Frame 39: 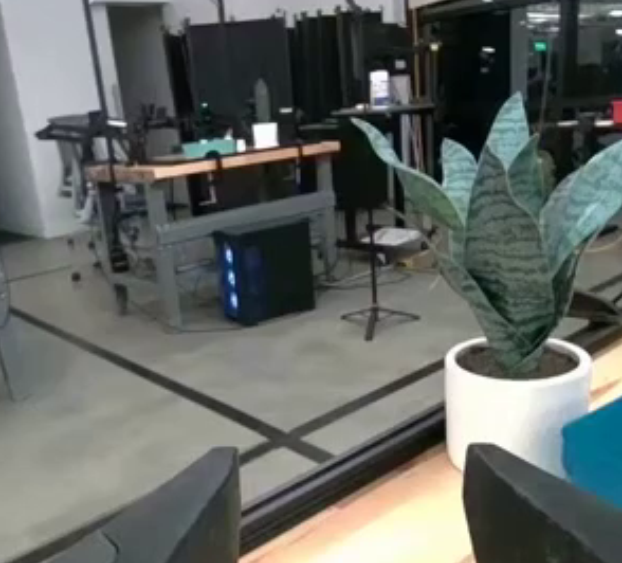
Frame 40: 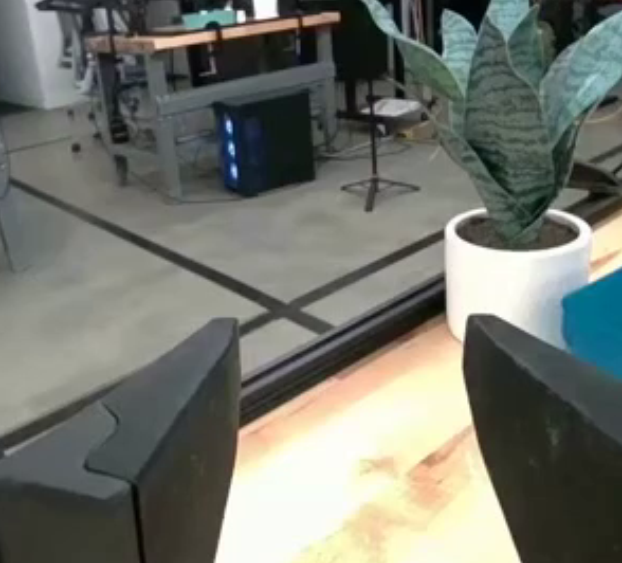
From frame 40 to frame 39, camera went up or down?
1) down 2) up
2) up

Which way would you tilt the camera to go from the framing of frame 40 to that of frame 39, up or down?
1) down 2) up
2) up

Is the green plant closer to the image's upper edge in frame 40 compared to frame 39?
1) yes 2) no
1) yes

